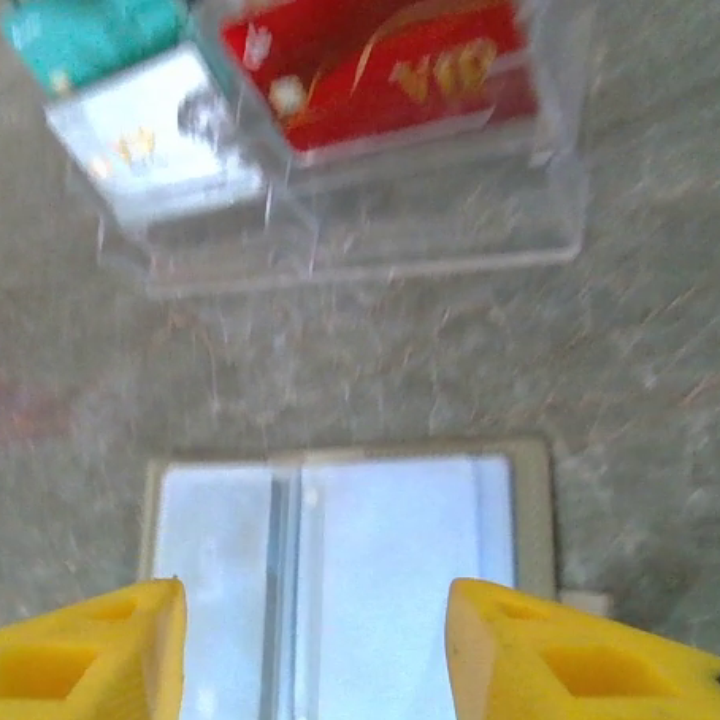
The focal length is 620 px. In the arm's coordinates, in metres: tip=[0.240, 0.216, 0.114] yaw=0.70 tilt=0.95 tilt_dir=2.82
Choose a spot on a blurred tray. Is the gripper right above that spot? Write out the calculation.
Blurred tray: at (435, 238)
Spot straight below the gripper: (531, 592)
Error right in the picture ≈ -0.020 m
Error up in the picture ≈ 0.115 m
Picture right, in the arm's axes = (cos(yaw), sin(yaw)) = (cos(0.70), sin(0.70)) = (0.765, 0.644)
Picture up, in the arm's axes = (-sin(yaw), cos(yaw)) = (-0.644, 0.765)
Move = error right × picture right + error up × picture up = -0.020 × (0.765, 0.644) + 0.115 × (-0.644, 0.765) = (-0.089, 0.075) m
New position = tip + move = (0.240, 0.216) + (-0.089, 0.075) = (0.151, 0.291) m
Distance to move = √((-0.089)² + 0.075²) = 0.116 m
Lined up (within 0.02 m)? 0.116 ≥ 0.02, so no
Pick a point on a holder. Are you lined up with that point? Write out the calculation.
Holder: at (341, 587)
Spot straight below the gripper: (531, 592)
Error right in the picture ≈ -0.058 m
Error up in the picture ≈ 0.001 m
Picture right, in the arm's axes = (cos(yaw), sin(yaw)) = (cos(0.70), sin(0.70)) = (0.765, 0.644)
Picture up, in the arm's axes = (-sin(yaw), cos(yaw)) = (-0.644, 0.765)
Move = error right × picture right + error up × picture up = -0.058 × (0.765, 0.644) + 0.001 × (-0.644, 0.765) = (-0.045, -0.037) m
New position = tip + move = (0.240, 0.216) + (-0.045, -0.037) = (0.195, 0.179) m
Distance to move = √((-0.045)² + (-0.037)²) = 0.058 m
Lined up (within 0.02 m)? 0.058 ≥ 0.02, so no
